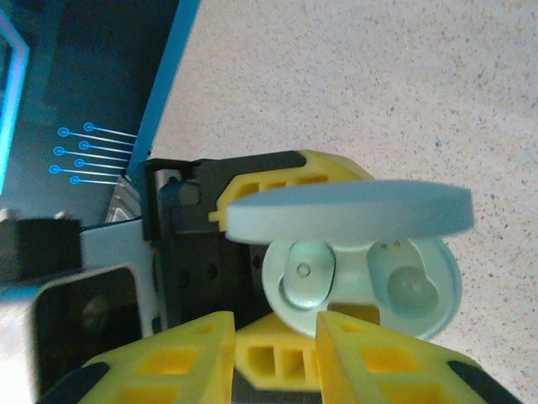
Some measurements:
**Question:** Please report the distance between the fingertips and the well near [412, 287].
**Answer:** 4.2cm

